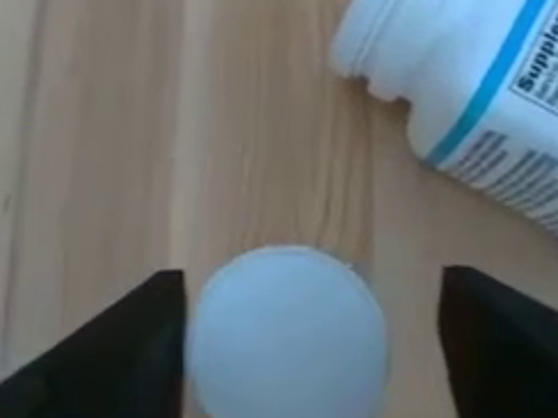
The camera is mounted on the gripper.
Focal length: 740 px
[request] From where this photo was taken, how far away is the point at (298, 122)?
(A) 9.1 cm
(B) 2.7 cm
(C) 4.9 cm
(D) 16.7 cm
[reply] D
[request] Give me the range from the camera to the point at (174, 378).
(A) 2.5 cm
(B) 4.8 cm
(C) 9.3 cm
(D) 1.3 cm
[reply] C
[request] How far back from the lens is the point at (415, 204)?
(A) 11.3 cm
(B) 16.3 cm
[reply] B
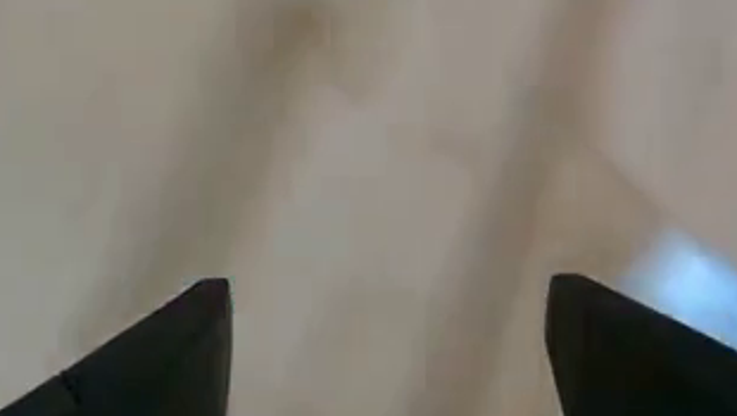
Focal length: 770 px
[request] From where this photo was taken, how far away is the point at (362, 295)?
(A) 4.0 cm
(B) 34.9 cm
(C) 17.0 cm
(D) 8.3 cm
[reply] B
[request] Give me the range from the camera to the point at (609, 188).
(A) 39.3 cm
(B) 10.7 cm
(C) 20.5 cm
[reply] A
[request] How far back from the lens is the point at (193, 108)?
(A) 18.4 cm
(B) 34.8 cm
[reply] B
